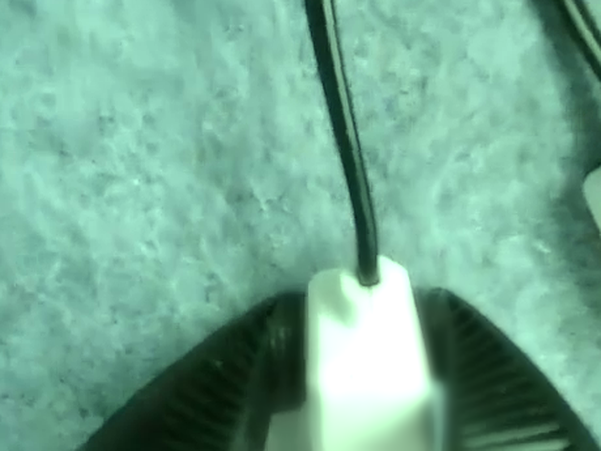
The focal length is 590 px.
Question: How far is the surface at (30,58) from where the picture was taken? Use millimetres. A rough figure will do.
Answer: 111 mm, roughly.

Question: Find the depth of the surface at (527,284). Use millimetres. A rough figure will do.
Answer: About 129 mm.

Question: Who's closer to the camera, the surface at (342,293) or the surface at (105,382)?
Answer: Looks like the surface at (342,293).

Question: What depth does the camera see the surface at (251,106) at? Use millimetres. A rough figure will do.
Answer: It's roughly 115 mm from the lens.

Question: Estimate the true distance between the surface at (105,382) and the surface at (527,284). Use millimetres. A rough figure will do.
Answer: I get 95 mm.

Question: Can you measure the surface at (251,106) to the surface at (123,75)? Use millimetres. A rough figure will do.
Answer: It comes to 24 mm.

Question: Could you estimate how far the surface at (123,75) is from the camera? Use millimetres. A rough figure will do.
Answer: About 112 mm from the camera.

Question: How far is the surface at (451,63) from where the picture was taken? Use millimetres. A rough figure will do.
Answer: It's about 113 mm away.

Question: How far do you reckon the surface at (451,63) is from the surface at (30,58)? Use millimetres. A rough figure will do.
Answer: ~79 mm

